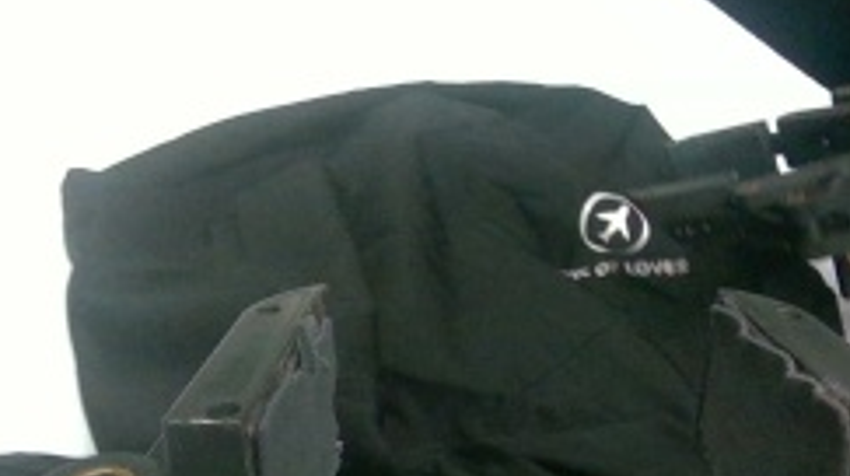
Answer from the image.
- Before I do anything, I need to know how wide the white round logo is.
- 0.023 m
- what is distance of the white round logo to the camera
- 0.262 m
